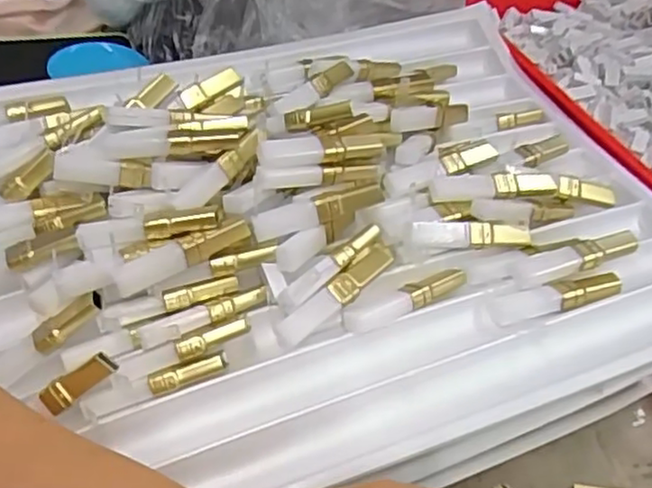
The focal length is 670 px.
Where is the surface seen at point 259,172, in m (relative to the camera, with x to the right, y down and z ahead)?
(-0.037, -0.040, 0.371)

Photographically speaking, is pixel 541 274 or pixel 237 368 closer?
pixel 237 368

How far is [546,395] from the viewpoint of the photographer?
344mm

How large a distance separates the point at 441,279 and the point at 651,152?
0.203 m

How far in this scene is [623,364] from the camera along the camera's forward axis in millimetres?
357

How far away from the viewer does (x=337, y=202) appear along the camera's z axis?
0.370 m

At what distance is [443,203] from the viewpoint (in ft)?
1.333

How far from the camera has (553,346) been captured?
36.2 cm

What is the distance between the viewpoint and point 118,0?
0.597 metres

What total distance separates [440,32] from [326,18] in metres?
0.110

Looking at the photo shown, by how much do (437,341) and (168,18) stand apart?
1.315 ft

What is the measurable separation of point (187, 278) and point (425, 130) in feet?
0.635

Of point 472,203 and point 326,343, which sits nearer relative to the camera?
point 326,343

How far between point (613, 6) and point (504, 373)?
0.402 metres

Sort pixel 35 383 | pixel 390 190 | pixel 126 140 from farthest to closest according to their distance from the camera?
pixel 390 190, pixel 126 140, pixel 35 383

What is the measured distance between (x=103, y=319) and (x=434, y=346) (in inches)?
6.74

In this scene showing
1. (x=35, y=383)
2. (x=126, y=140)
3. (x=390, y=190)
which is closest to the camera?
(x=35, y=383)

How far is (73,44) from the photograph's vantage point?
599 mm

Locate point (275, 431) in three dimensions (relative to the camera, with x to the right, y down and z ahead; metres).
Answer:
(-0.025, 0.091, 0.322)

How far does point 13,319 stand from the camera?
1.157 ft

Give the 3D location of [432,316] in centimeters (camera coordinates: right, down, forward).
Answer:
(5.6, 3.9, 36.5)

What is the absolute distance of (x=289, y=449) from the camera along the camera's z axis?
319 millimetres

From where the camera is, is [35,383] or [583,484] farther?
[583,484]
